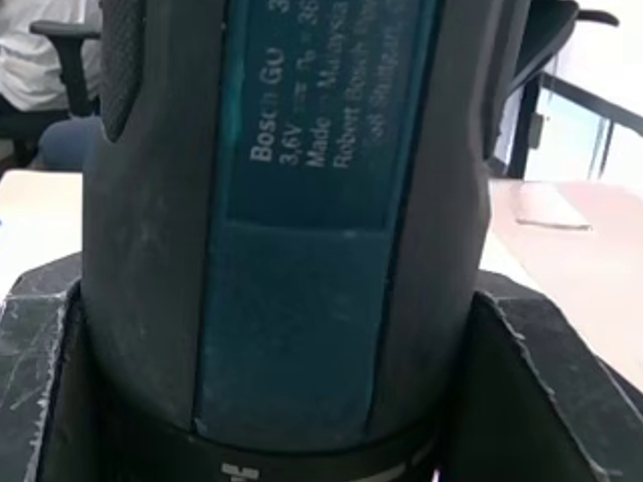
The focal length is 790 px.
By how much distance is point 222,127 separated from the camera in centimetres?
6.0

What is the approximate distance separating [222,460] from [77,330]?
0.058ft

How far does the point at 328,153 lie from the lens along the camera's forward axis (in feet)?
0.200

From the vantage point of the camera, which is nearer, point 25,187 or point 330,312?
point 330,312

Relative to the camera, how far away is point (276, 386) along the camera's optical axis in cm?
6.8

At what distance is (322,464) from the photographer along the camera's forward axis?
0.073m

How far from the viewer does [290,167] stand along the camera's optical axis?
0.061 metres

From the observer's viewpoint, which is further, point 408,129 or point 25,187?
point 25,187

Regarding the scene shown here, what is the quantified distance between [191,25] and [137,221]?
0.017m

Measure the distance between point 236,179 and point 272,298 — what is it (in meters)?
0.010

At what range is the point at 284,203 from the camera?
0.204 ft

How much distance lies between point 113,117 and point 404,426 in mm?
39

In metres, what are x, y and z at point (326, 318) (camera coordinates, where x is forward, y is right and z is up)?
(0.066, 0.000, -0.006)

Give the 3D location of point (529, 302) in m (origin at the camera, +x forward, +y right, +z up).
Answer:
(0.079, 0.019, -0.006)

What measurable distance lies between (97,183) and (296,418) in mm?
27

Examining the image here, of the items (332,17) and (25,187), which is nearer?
(332,17)

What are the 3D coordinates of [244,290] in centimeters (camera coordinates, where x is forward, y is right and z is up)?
(6.5, -0.6, -0.4)

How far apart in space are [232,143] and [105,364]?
27 mm

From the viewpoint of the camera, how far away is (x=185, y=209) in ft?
0.207

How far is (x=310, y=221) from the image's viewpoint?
63mm

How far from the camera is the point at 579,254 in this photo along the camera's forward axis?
0.608 meters
